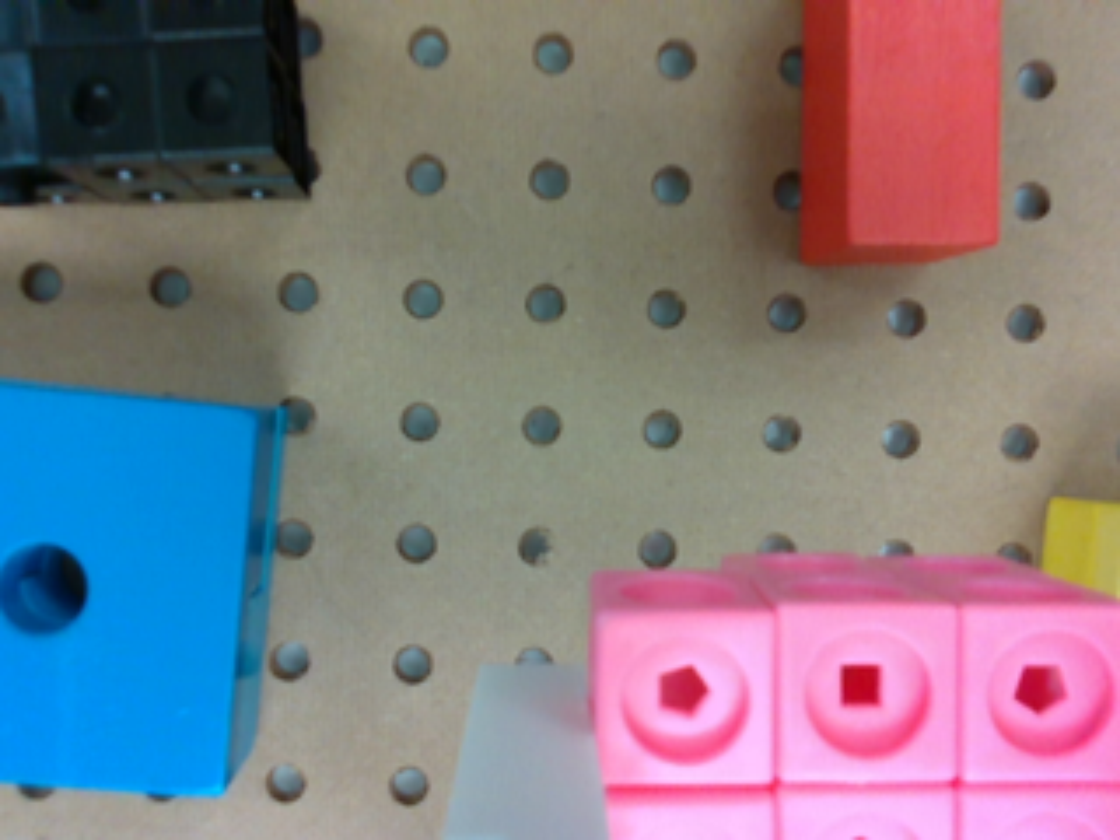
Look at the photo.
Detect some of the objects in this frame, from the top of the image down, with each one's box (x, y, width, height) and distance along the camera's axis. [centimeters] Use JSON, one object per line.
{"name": "red block", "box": [802, 0, 199, 266], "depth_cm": 19.7}
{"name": "black cube block", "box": [158, 38, 146, 140], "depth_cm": 18.3}
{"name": "blue block", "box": [0, 382, 284, 412], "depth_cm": 19.1}

